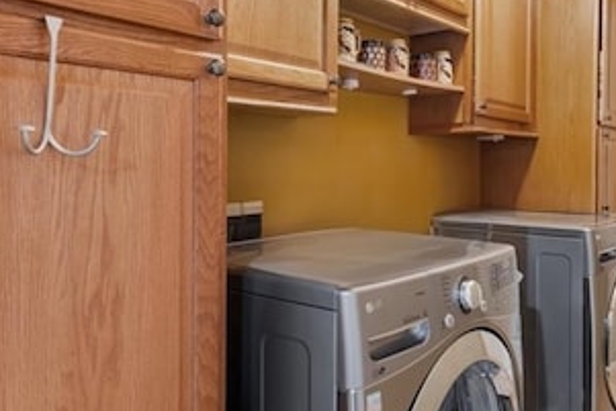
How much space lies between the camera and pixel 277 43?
145cm

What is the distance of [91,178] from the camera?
2.90 ft

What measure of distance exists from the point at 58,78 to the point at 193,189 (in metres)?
0.26

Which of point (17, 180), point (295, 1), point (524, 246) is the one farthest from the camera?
point (524, 246)

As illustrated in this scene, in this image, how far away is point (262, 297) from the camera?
121 cm

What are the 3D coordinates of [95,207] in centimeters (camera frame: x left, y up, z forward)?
(30, 0, 89)

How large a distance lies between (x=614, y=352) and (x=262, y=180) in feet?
4.89

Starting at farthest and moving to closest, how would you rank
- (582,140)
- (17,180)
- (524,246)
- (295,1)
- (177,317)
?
1. (582,140)
2. (524,246)
3. (295,1)
4. (177,317)
5. (17,180)

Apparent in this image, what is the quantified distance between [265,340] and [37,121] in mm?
605

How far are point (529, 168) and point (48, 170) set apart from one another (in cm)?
230

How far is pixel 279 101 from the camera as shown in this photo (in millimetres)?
1476

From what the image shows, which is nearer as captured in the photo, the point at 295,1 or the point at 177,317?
the point at 177,317

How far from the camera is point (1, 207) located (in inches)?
31.9

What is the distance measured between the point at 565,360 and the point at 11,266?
1788mm

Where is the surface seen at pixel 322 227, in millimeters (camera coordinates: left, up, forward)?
(-71, -82, 2076)

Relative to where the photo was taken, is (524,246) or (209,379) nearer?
(209,379)

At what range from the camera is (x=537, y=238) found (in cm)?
198

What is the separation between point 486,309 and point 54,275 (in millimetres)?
896

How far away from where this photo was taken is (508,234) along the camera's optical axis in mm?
2060

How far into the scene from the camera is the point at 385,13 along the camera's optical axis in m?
1.98

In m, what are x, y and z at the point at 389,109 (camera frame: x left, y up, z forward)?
(-0.36, 0.41, 2.31)

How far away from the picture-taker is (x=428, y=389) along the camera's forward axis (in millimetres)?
1104
